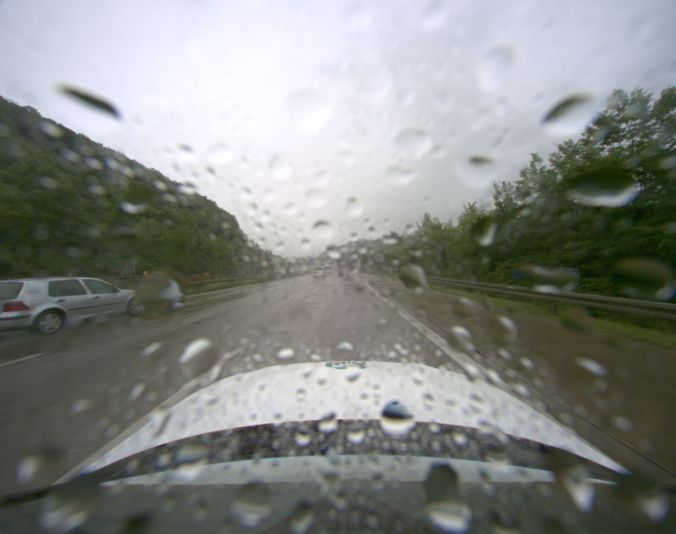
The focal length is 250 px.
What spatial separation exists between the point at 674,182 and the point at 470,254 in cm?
1178

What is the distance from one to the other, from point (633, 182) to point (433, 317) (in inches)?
401

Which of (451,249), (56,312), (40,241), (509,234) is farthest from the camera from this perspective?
(40,241)

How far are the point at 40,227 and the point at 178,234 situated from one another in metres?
31.8

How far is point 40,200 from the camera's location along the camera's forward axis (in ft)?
102

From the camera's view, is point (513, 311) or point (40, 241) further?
point (40, 241)

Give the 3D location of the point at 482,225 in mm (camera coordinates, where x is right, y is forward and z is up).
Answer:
(10471, 18955, 2922)

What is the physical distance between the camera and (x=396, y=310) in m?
8.80

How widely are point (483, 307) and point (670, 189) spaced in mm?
9227

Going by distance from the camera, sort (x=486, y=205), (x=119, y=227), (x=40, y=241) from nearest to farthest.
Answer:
(x=486, y=205) → (x=40, y=241) → (x=119, y=227)

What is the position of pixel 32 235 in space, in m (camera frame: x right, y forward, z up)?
(-37.35, 30.47, 3.56)

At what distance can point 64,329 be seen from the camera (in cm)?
657

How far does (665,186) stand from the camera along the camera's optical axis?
29.0ft

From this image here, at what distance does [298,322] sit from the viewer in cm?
716

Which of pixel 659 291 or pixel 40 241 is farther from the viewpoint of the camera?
pixel 40 241

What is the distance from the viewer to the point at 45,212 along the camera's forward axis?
3289 centimetres

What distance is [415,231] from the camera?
40.8m

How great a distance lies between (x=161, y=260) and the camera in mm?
48176

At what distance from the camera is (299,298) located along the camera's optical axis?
12.7 meters

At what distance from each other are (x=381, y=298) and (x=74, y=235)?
45.3 m

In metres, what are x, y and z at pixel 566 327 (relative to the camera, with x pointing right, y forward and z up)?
(5.32, 6.00, -1.46)

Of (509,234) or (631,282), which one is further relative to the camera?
(509,234)

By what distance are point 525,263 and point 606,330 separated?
36.3 ft
